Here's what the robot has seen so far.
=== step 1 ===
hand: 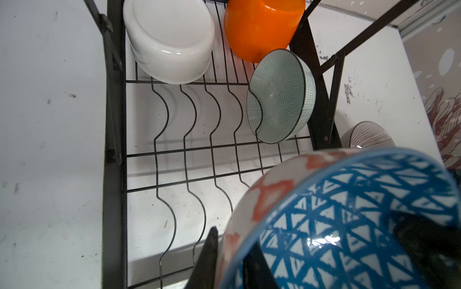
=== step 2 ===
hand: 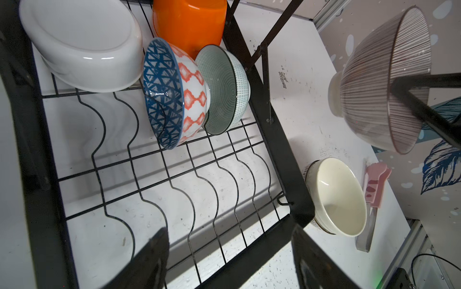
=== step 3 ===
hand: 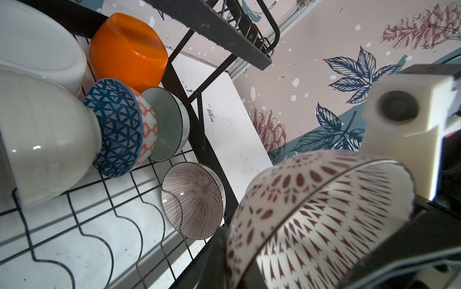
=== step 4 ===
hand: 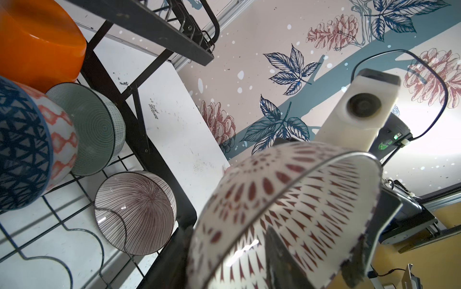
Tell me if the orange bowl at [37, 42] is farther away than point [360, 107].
yes

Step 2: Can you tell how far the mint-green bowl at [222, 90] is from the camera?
9 inches

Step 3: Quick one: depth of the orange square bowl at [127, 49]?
10 inches

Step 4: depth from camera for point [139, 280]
10 inches

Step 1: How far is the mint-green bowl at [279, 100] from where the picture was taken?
9 inches

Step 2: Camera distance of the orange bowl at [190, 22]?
9 inches

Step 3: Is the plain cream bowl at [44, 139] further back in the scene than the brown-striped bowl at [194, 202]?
no

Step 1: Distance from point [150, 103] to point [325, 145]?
10 inches

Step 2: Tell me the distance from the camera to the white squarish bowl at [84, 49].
6 inches

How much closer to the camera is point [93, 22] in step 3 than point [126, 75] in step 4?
7 inches

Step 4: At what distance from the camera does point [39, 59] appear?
8 inches

